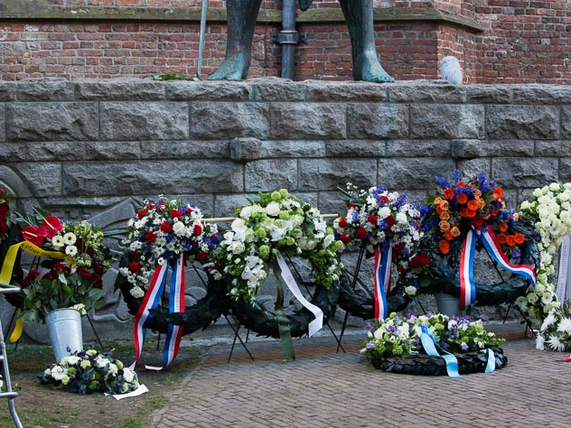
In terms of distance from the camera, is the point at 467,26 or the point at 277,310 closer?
the point at 277,310

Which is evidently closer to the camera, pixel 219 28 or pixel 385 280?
pixel 385 280

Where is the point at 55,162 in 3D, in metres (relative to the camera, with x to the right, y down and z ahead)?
(-1.76, -0.39, 8.15)

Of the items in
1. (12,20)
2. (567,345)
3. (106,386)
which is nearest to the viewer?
(106,386)

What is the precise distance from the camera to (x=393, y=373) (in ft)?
22.8

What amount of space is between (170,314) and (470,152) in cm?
312

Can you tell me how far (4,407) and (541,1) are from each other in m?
12.1

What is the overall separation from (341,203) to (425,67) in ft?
18.7

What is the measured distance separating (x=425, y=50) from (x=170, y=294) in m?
7.67

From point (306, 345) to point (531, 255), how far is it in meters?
1.88

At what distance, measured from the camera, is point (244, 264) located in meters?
7.22

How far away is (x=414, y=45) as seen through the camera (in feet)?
46.0

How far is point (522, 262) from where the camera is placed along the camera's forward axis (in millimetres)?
8149

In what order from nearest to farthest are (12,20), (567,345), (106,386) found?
(106,386)
(567,345)
(12,20)

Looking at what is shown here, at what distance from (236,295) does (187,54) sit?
24.6 ft

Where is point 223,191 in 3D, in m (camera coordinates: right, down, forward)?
(-0.49, -0.18, 8.46)

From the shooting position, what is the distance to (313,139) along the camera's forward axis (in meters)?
8.65

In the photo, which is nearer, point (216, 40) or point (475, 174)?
point (475, 174)

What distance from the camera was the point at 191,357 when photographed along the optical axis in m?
7.80

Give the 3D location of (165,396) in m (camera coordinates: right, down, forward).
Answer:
(-0.73, 1.11, 6.44)

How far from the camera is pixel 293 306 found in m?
8.71

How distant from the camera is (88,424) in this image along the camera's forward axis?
18.9 feet

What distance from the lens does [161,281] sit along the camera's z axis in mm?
7314
